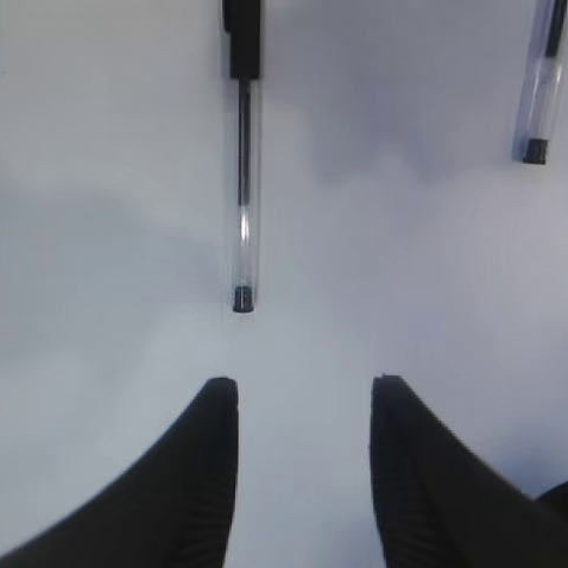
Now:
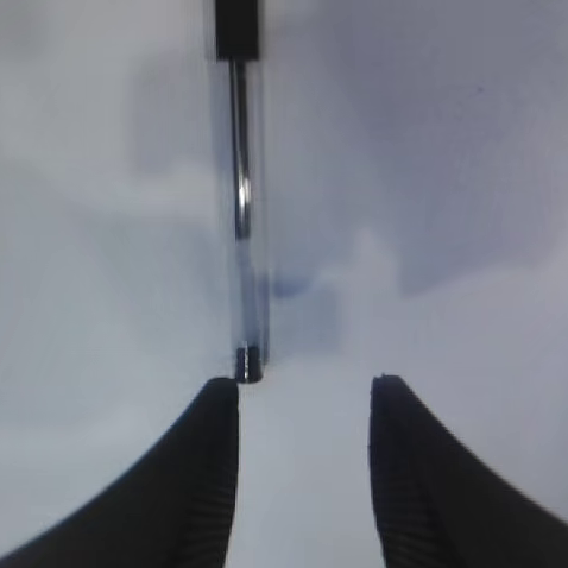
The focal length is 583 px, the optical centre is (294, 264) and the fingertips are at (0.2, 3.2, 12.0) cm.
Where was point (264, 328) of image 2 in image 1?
[256, 272]
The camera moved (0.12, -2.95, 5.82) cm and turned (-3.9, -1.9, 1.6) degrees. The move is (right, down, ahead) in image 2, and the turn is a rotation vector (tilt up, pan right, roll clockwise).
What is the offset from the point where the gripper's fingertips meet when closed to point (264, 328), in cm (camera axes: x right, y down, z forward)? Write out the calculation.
Match in image 1: (256, 272)
Lens distortion: small
With the camera's turn undone = (256, 272) rotated by (3.9, 1.9, -1.6) degrees = (275, 233)
Parallax in y = 233 - 328 = -95 px
Pixels from centre = 233 - 264 = -31 px
Depth = (focal length * move down - pixels from centre * move ahead) / parallax = (583 * (-2.95) - (-31) * 5.82) / (-95) = (-1719.85 - (-180.42)) / (-95) = -1539.43 / (-95) = 16.2 cm
Right of the camera = (x - centre x) * depth / focal length = (264 - 294) * 16.2 / 583 = -0.8 cm
Down from the camera = (y - centre y) * depth / focal length = (328 - 264) * 16.2 / 583 = 1.8 cm
Offset = (right, down, depth) - fingertips = (-0.8, 1.8, 16.2) - (0.2, 3.2, 12.0) = (-1.0, -1.4, 4.2) cm
Between the fingers? no
